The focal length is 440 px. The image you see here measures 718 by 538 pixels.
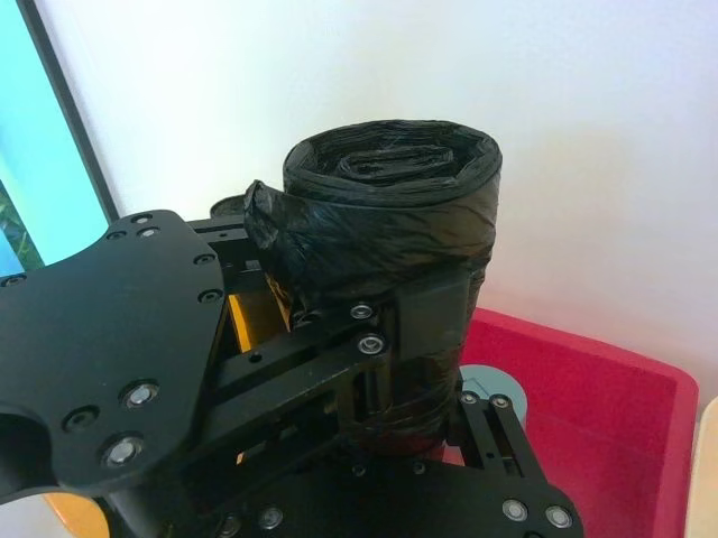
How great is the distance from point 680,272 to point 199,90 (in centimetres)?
47.3

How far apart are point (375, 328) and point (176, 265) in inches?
1.99

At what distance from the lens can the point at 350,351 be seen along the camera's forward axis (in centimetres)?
9.1

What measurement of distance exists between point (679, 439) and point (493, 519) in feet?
0.73

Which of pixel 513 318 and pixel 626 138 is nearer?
pixel 626 138

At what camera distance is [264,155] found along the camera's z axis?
477mm

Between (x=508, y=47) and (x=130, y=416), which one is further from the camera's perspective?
(x=508, y=47)

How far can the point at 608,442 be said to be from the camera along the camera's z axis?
31.1 centimetres

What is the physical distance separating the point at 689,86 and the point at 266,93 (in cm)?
34.4

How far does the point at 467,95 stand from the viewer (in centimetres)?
31.5

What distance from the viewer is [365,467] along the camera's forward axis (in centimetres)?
11.1

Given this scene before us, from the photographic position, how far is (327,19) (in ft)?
1.16

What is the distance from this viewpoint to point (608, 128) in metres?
0.27

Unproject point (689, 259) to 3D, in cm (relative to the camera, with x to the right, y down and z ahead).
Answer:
(20.4, -0.6, 27.2)

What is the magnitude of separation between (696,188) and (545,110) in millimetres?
99

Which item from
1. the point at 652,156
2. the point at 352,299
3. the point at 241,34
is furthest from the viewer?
the point at 241,34

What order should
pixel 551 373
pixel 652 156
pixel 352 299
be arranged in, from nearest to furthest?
pixel 352 299, pixel 652 156, pixel 551 373

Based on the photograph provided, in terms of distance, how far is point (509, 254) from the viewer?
35.5cm

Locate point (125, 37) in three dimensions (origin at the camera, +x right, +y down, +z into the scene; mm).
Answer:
(-269, -265, 498)

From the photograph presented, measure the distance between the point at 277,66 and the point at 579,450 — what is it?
1.333 ft

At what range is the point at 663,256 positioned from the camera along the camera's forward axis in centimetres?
28.0

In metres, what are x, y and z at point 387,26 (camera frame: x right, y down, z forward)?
(0.020, -0.181, 0.326)
